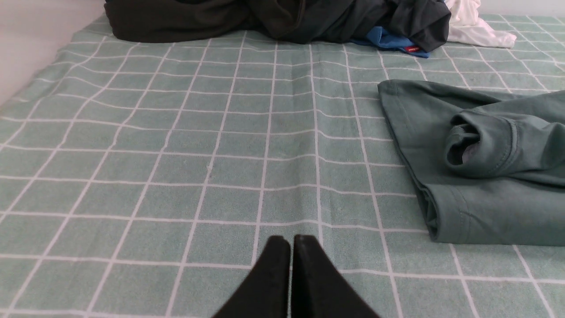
**Question:** what is distance of the point at (295, 145) to the camera
Answer in inches. Number only.
**Answer:** 15.1

**Question:** what is distance of the point at (79, 78) to the camera
Answer in inches. Number only.
**Answer:** 18.4

**Question:** is the point at (271, 121) further away than 29 inches from cam
**Answer:** No.

**Question:** What distance separates the point at (143, 251) from the camera, in inches? Number only.
**Answer:** 11.1

